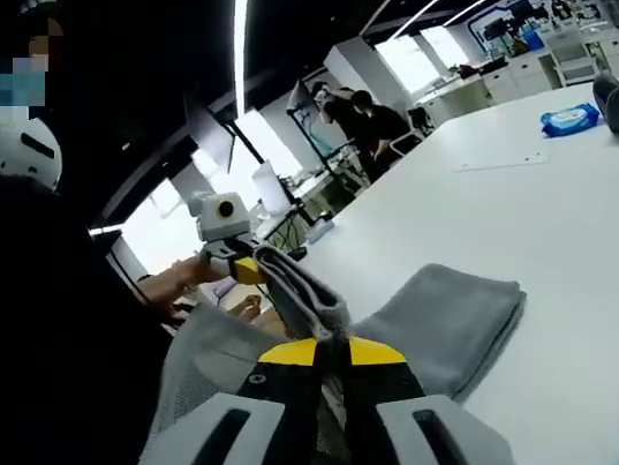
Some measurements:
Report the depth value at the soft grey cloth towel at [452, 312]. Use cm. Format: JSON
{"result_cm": 23.8}
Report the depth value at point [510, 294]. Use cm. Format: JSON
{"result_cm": 19.7}
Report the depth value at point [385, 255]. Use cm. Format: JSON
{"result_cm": 48.6}
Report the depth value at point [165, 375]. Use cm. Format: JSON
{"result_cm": 22.6}
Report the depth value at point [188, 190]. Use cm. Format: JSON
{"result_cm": 444.7}
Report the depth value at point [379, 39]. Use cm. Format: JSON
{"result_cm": 424.8}
